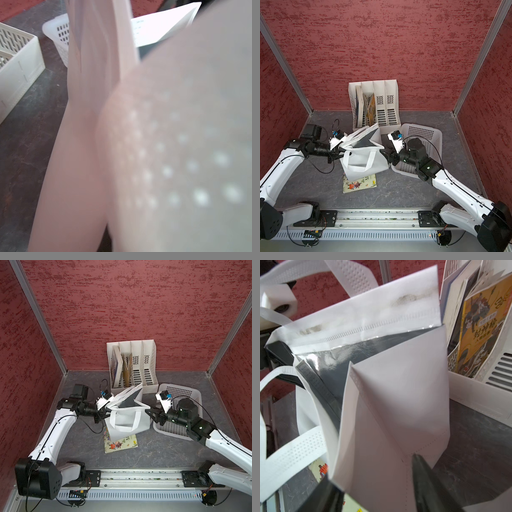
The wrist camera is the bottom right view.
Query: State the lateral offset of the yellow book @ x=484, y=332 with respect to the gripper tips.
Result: Right by 24.7 cm.
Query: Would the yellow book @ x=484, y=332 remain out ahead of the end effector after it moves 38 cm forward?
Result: No.
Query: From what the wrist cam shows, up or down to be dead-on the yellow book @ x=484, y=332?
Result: Up.
